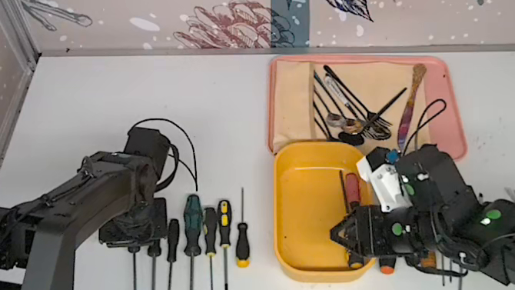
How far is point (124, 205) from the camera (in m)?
0.668
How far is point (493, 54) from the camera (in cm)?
122.7
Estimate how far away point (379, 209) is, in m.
0.742
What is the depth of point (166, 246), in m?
0.934
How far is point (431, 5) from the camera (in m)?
1.219
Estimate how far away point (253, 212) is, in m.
0.975
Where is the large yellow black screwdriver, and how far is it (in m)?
(226, 238), 0.943 m
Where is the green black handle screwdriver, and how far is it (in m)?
(192, 251), 0.918 m
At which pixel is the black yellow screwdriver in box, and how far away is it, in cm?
(210, 248), 92.9 cm
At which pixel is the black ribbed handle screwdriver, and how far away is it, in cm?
(171, 256), 92.4 cm
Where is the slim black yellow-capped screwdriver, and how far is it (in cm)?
(244, 261), 90.6 cm
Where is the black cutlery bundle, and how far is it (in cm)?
(344, 120), 109.8 cm
